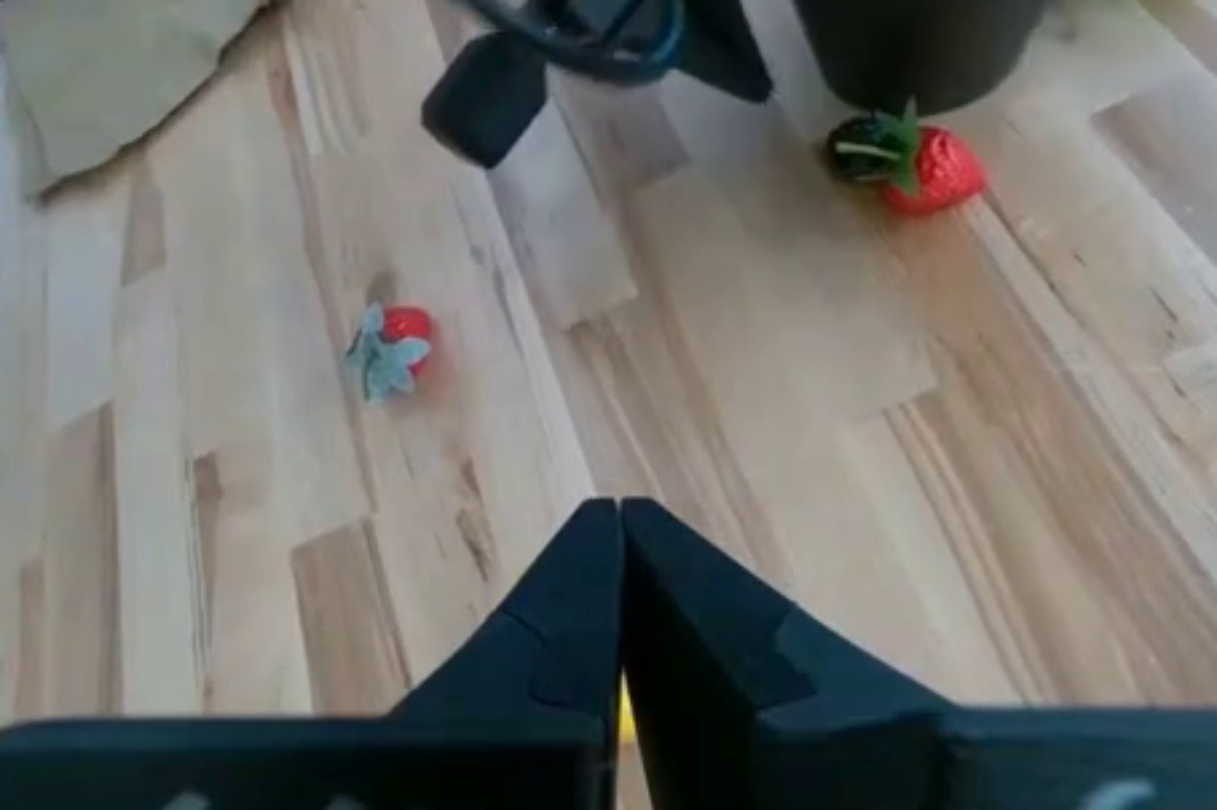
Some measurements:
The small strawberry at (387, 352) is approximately 1.2 inches in width.
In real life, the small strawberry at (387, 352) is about 1.7 inches long.
